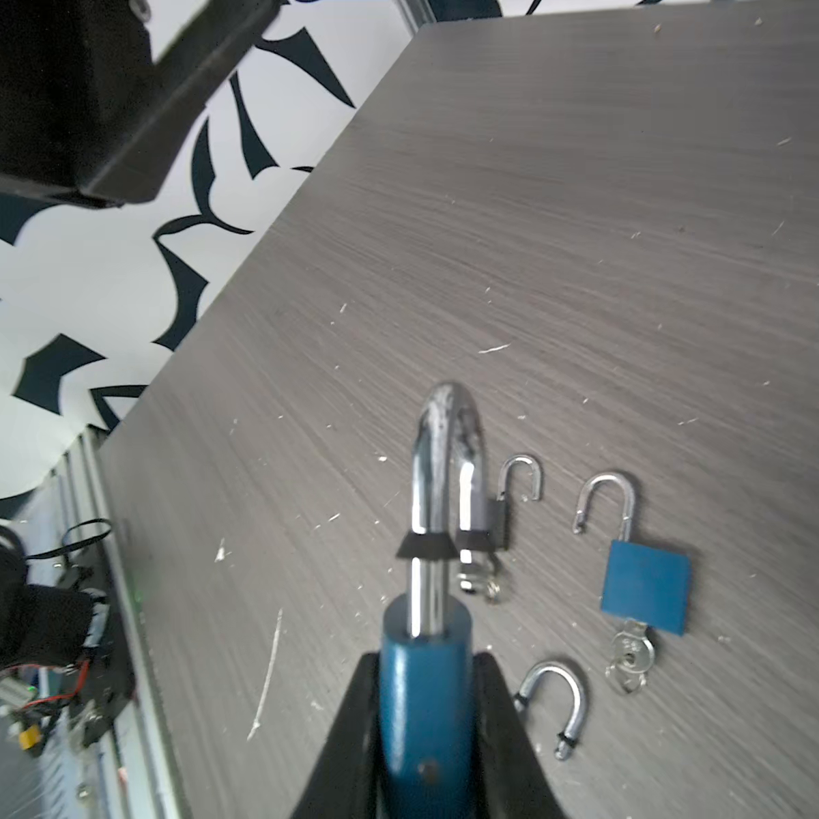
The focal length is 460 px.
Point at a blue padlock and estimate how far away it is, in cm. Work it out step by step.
Position in the image: (648, 575)
Endpoints: (603, 585), (690, 566)
Apparent size = sqrt((690 - 603)**2 + (585 - 566)**2) = 89 px
True size ~ 4.2 cm
Depth = focal length * true size / apparent size = 460 * 4.2 / 89 = 21.7 cm
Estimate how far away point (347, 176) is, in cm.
57.7
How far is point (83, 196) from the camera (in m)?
0.129
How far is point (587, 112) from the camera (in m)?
0.406
